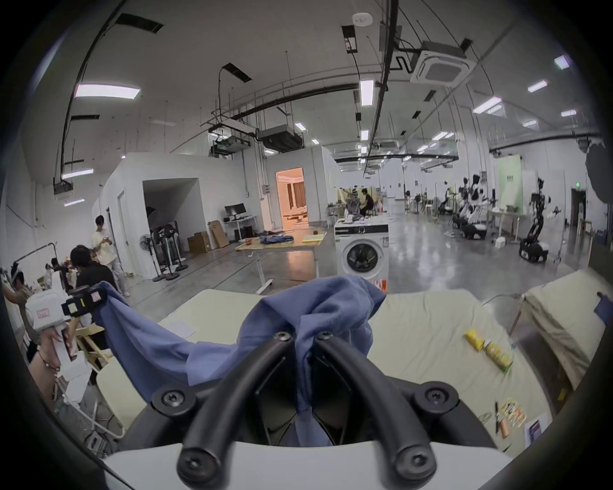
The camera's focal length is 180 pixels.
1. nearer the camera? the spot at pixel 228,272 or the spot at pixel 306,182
the spot at pixel 228,272
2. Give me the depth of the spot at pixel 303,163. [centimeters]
655 cm
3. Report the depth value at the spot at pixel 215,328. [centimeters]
88 cm
